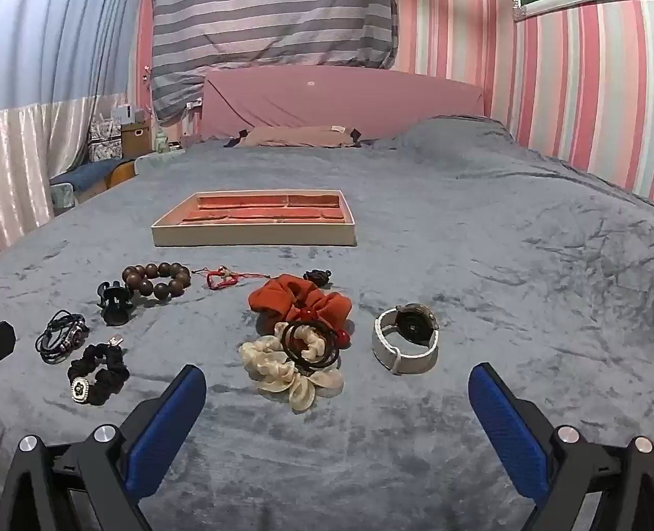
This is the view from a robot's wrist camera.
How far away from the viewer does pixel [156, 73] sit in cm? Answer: 180.4 centimetres
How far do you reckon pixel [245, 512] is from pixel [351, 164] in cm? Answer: 118.6 centimetres
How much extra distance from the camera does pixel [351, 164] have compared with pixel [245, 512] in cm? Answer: 104.8 centimetres
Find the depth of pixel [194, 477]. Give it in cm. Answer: 15.7 centimetres
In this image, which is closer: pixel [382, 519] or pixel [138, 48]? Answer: Pixel [382, 519]
